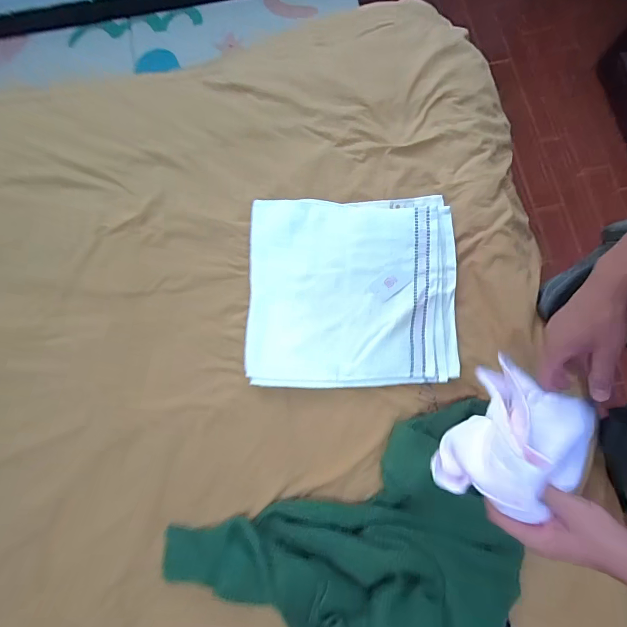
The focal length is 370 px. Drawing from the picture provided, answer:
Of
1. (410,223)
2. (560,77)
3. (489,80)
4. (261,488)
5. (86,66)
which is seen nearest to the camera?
(261,488)

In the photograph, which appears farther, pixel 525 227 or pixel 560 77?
pixel 560 77

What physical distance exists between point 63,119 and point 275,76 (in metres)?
0.420

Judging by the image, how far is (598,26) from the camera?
1.234 m

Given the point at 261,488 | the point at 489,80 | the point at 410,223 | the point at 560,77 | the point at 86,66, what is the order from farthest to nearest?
the point at 86,66 → the point at 560,77 → the point at 489,80 → the point at 410,223 → the point at 261,488

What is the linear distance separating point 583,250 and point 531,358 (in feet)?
2.443

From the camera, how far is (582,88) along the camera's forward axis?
4.135 feet

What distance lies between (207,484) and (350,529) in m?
0.238

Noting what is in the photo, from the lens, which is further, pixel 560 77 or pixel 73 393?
pixel 560 77

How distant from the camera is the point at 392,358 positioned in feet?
2.094

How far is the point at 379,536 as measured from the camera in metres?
0.573

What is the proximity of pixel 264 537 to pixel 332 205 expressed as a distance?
1.869ft

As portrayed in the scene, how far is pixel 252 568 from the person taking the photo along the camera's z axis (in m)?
0.569

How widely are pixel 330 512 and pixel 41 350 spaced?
1.829ft

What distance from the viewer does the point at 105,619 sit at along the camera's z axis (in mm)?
565

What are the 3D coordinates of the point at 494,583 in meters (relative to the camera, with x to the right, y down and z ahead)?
(0.277, 0.413, 0.572)

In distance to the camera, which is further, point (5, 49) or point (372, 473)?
point (5, 49)

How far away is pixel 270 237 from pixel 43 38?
141.0 centimetres

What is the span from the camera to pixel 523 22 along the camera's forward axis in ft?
4.307

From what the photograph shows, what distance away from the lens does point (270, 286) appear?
651mm

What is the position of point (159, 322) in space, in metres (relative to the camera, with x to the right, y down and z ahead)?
(-0.265, 0.015, 0.644)

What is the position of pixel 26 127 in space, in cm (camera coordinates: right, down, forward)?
(-54.5, -35.4, 71.0)

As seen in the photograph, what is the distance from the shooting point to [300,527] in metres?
0.591
